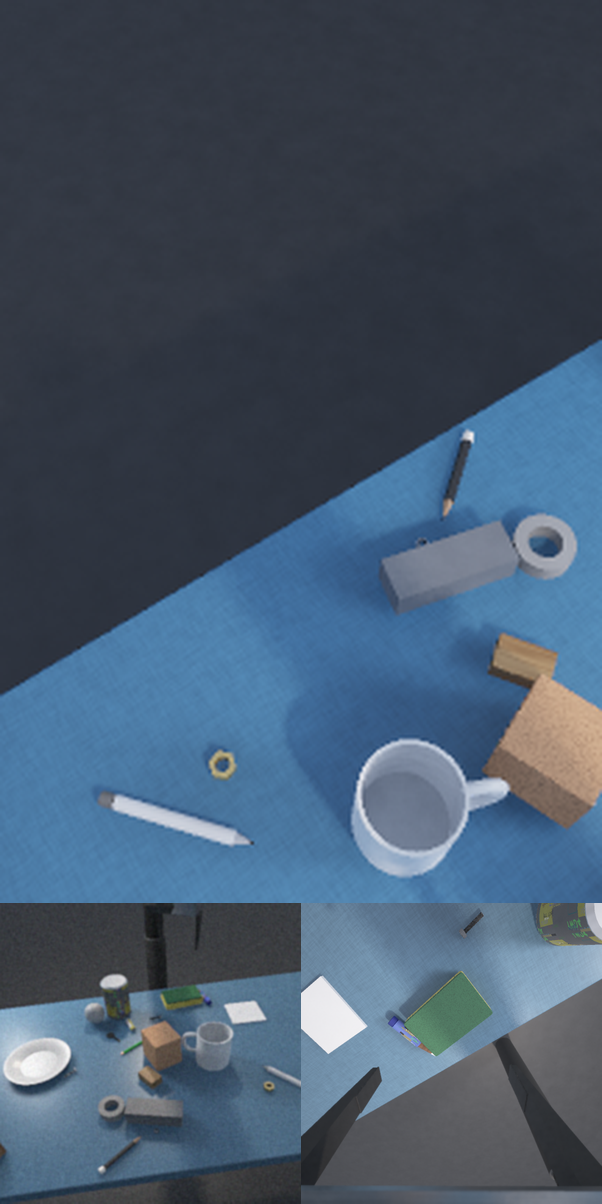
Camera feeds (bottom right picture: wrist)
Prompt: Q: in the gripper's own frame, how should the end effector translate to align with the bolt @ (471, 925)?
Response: right 2.7 centimeters, up 11.7 centimeters

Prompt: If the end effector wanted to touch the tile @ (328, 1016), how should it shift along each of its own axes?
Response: left 18.9 centimeters, up 0.1 centimeters, forward 16.8 centimeters

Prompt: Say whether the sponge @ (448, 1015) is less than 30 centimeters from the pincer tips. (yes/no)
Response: yes

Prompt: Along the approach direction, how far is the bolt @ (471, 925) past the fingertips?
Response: 15.9 centimeters

